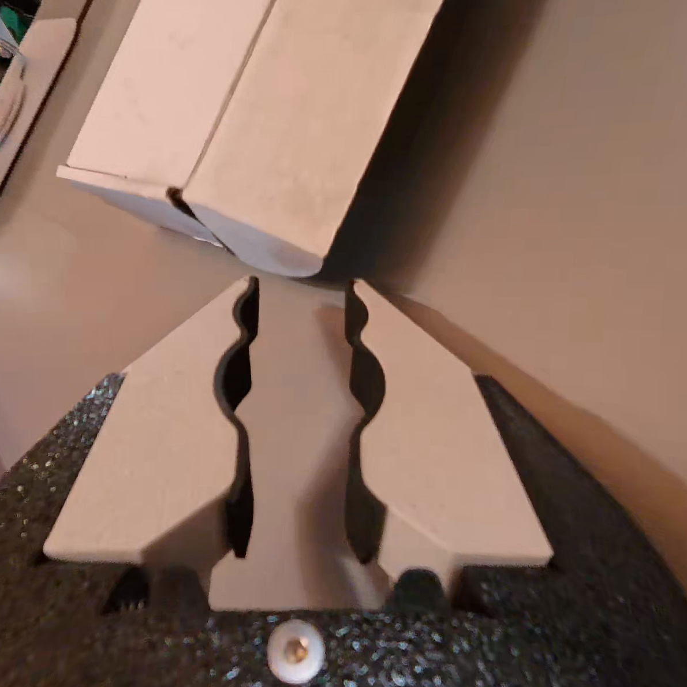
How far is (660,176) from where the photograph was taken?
0.12m

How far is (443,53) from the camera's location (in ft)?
0.55

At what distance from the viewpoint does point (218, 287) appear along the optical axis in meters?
0.20

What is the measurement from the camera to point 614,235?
125 mm

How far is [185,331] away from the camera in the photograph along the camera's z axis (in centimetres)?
10.5

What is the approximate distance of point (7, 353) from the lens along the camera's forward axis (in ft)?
0.99

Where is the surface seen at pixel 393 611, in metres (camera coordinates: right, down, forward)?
(0.005, 0.033, 0.058)

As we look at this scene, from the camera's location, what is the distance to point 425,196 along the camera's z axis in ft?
0.52

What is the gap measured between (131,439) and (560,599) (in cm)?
6.8

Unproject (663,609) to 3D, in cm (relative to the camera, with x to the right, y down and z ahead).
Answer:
(3.9, 3.3, 6.3)

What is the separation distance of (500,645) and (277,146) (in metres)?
0.13

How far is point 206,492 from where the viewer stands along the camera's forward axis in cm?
7.0

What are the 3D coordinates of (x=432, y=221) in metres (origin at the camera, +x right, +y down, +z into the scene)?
(0.027, -0.040, 0.153)

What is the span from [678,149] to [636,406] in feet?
0.21

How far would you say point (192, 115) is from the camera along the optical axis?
0.15 meters
